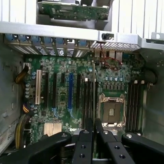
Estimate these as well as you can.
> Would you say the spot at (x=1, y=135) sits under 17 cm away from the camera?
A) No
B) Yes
A)
